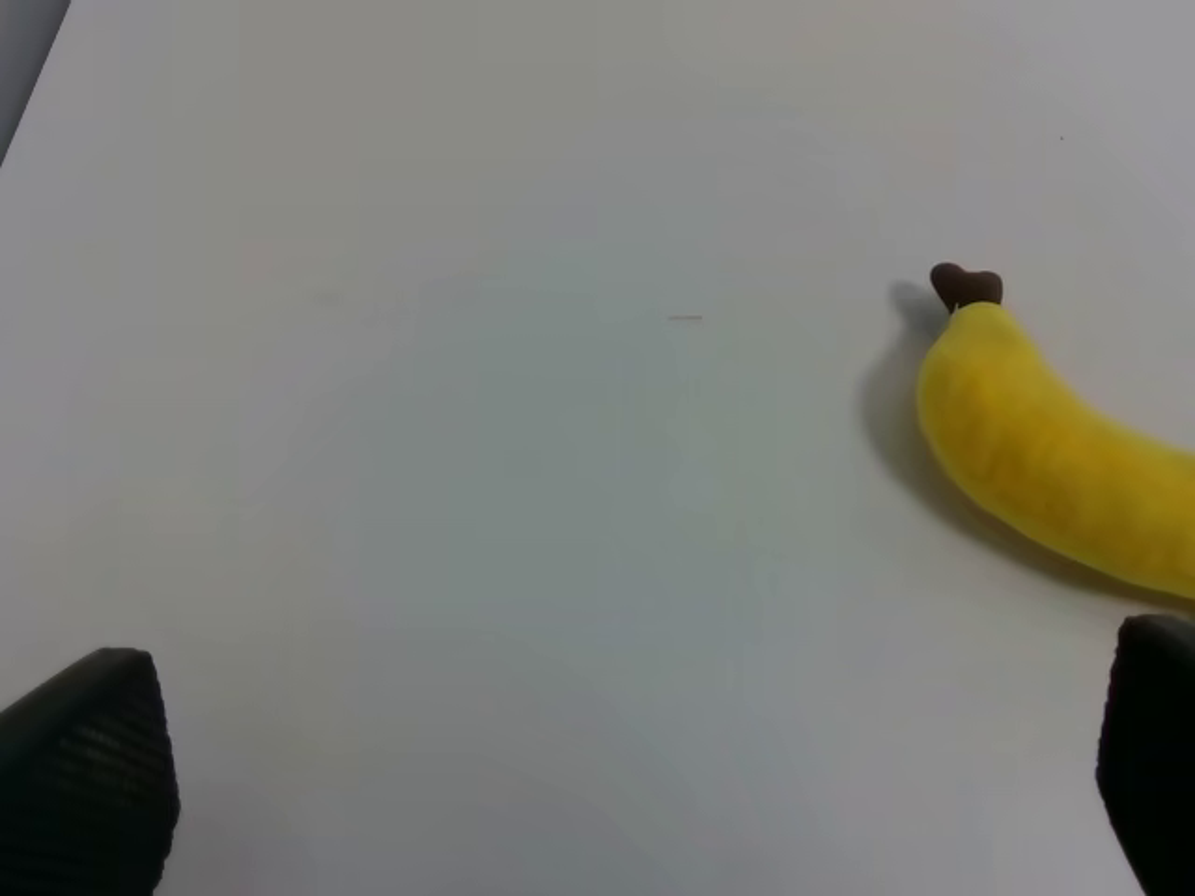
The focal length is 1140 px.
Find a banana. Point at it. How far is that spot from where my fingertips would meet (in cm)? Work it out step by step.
Where the fingertips would meet: pixel (637, 715), depth ≈ 12.0 cm
Banana: pixel (1046, 448), depth ≈ 37.6 cm
Forward = object depth − fingertip depth = 37.6 − 12.0 = 25.6 cm
Right of the fingertips ≈ 14.2 cm
Down from the fingertips ≈ -2.8 cm
Total distance = √(forward² + right² + down²) = √(25.6² + 14.2² + (-2.8)²) = 29.4 cm
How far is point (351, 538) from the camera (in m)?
0.397
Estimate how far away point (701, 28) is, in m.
0.550
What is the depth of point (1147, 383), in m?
0.442
